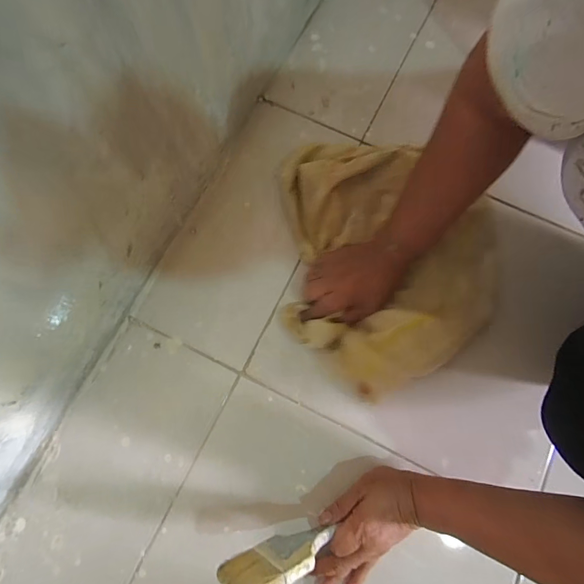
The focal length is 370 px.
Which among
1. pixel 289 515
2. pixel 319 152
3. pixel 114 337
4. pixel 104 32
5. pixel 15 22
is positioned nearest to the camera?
pixel 15 22

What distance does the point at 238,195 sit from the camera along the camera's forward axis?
561mm

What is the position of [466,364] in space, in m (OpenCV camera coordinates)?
(0.238, 0.099, 0.503)

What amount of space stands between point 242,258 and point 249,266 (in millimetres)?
18

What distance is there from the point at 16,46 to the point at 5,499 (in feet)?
1.579

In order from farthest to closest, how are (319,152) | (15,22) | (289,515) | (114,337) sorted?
(319,152) → (114,337) → (289,515) → (15,22)

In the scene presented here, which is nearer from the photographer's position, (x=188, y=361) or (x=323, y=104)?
(x=188, y=361)

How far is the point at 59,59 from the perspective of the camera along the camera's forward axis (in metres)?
0.274

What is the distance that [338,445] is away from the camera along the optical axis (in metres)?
0.466

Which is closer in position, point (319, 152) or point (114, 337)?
point (114, 337)

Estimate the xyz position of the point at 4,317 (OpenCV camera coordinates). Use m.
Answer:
(-0.253, 0.023, 0.322)

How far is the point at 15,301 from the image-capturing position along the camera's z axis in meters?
0.324

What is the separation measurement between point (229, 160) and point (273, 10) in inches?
8.82

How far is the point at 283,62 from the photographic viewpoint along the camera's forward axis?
0.625 m

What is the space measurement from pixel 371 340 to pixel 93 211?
0.347 meters

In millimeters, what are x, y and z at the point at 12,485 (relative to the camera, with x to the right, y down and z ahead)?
(-339, 235, 439)

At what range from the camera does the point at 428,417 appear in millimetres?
478

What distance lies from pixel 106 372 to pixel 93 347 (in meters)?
0.038

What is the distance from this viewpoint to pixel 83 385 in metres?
0.477

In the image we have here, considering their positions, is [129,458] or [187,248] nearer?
[129,458]

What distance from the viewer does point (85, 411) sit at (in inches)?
18.56

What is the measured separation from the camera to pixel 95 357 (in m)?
0.484

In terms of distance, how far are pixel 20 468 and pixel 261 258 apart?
399mm
